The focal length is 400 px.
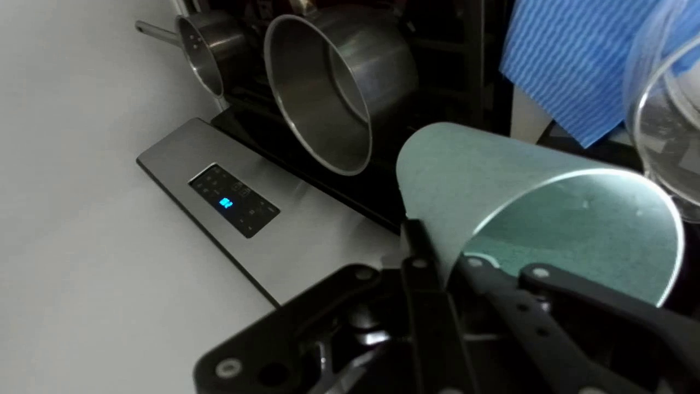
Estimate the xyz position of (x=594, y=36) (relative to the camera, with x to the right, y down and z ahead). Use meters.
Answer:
(0.198, -0.134, 0.330)

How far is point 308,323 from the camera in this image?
9.8 centimetres

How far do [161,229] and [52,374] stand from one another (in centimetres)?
30.9

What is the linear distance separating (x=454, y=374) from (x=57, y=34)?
1016mm

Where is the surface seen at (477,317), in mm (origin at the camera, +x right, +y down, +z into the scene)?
(34, 32, 108)

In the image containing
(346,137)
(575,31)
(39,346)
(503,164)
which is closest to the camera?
(503,164)

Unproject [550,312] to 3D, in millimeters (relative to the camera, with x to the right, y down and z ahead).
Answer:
(56, 32, 113)

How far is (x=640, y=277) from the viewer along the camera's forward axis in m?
0.158

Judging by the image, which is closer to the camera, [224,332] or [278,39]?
[278,39]

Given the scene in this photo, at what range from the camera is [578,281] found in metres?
0.115

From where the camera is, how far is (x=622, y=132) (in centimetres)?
34.6

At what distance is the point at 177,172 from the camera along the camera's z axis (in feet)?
2.828

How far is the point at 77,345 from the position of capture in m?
0.689

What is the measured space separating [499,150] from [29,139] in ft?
3.252

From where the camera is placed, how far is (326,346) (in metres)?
0.103

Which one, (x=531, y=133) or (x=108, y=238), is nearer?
(x=531, y=133)

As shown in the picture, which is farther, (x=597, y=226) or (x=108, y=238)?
(x=108, y=238)

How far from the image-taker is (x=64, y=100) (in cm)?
84.6

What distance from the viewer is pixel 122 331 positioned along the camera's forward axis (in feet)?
2.253

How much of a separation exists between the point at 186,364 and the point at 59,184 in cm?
56.1

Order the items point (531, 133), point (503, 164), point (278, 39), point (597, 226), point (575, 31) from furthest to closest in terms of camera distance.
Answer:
point (278, 39), point (531, 133), point (575, 31), point (597, 226), point (503, 164)

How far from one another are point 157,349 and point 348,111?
482 millimetres

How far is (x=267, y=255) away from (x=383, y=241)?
0.178 m
